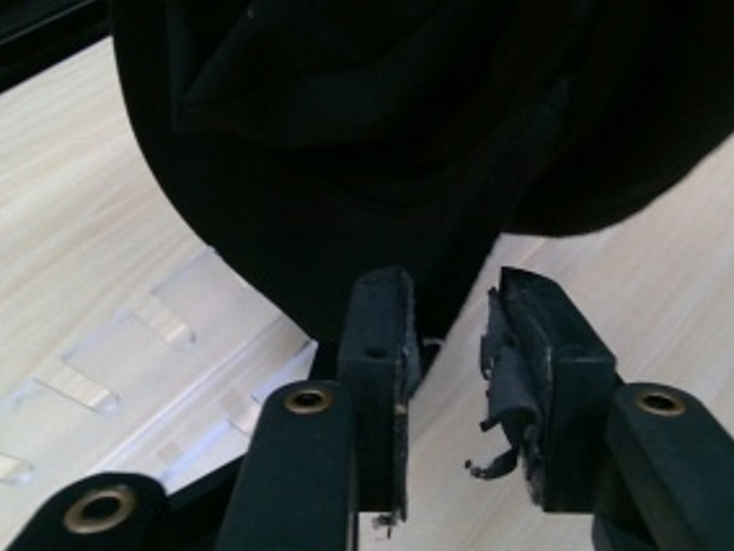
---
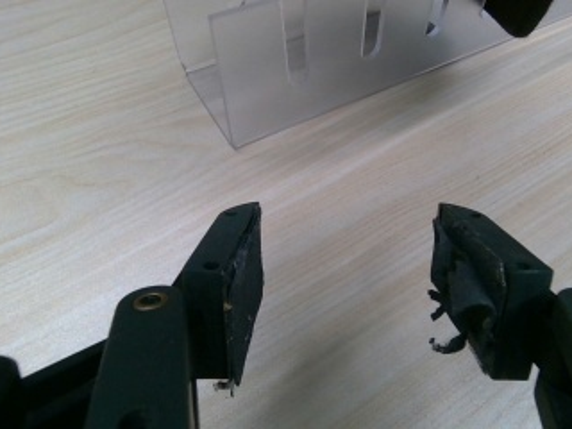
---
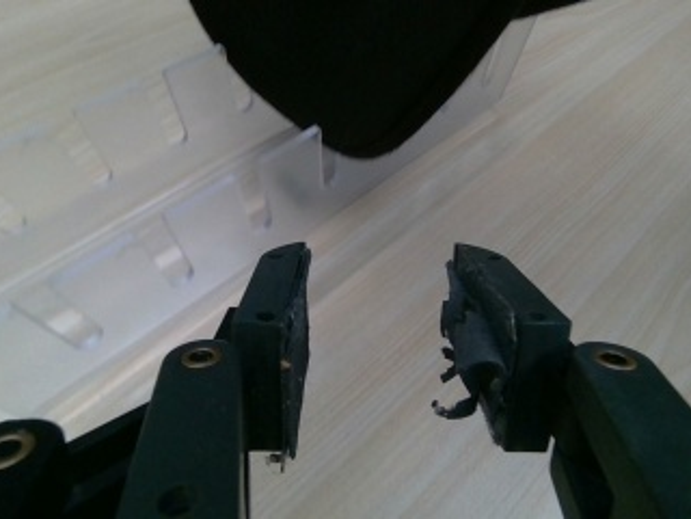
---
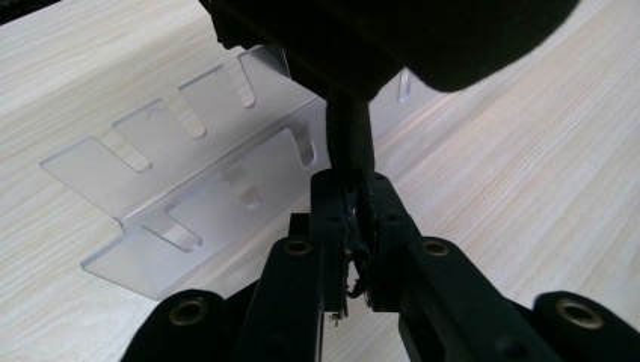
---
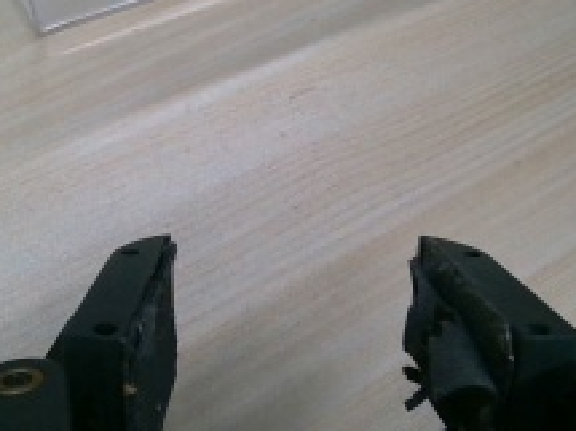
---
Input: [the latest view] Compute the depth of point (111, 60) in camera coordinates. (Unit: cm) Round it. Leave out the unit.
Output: 15
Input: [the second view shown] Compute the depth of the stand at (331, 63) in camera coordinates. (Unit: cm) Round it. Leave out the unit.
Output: 17
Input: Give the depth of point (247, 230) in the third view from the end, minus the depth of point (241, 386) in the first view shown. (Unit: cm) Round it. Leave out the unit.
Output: -7
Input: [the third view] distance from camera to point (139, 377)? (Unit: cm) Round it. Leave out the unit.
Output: 19
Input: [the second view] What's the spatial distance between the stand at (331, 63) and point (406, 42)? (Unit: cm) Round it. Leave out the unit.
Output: 5
